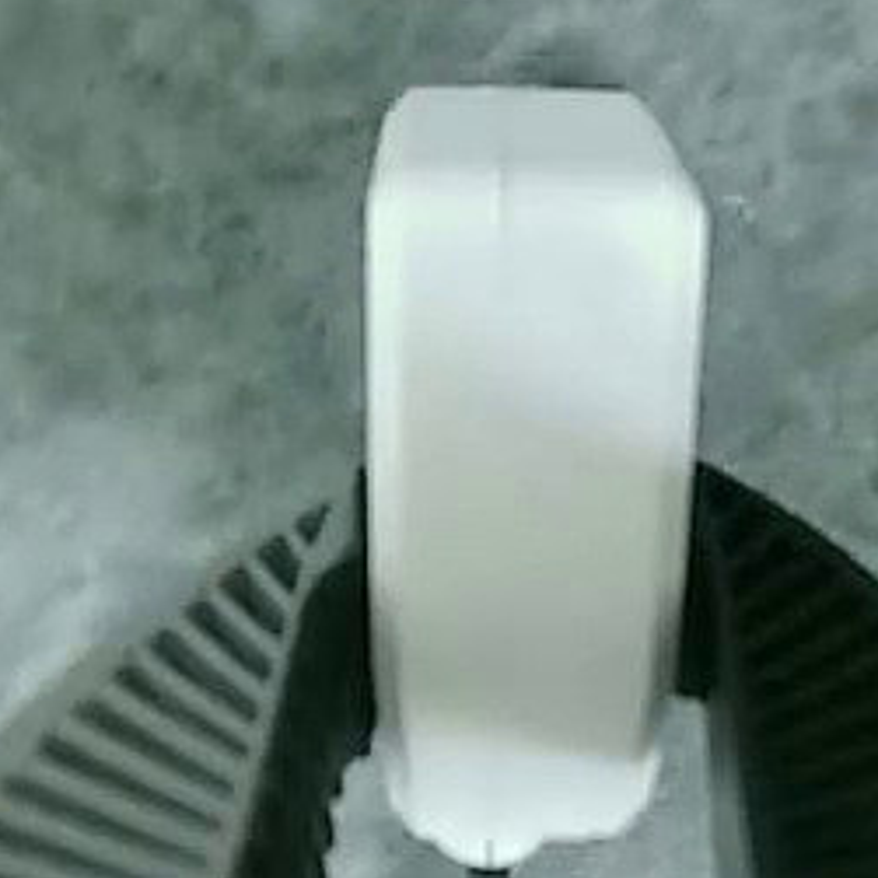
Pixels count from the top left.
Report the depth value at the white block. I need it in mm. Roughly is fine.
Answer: 104 mm
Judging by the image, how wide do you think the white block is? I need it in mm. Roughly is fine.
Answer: 22 mm
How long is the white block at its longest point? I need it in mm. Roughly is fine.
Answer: 55 mm
